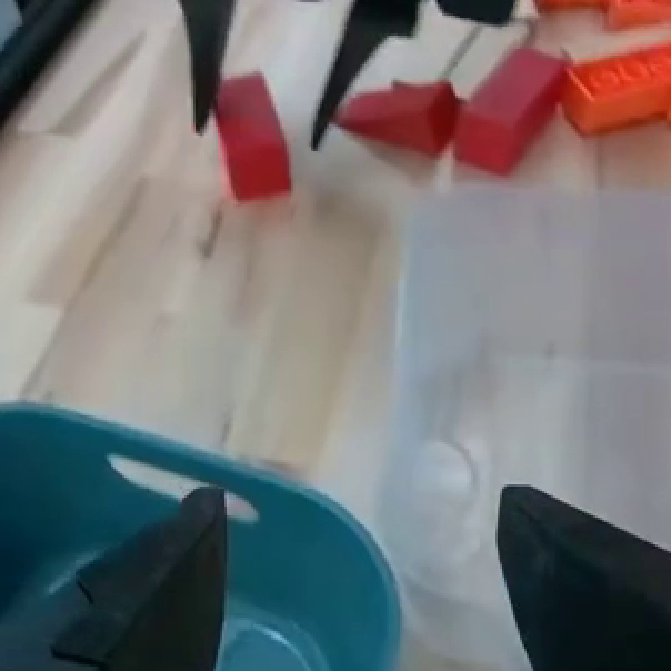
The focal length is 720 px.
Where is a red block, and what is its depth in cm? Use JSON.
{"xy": [247, 121], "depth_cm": 35.0}
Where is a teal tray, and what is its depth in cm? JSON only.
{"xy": [34, 503], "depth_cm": 22.7}
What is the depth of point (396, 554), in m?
0.25
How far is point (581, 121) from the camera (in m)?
0.36
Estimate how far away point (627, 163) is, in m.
0.35
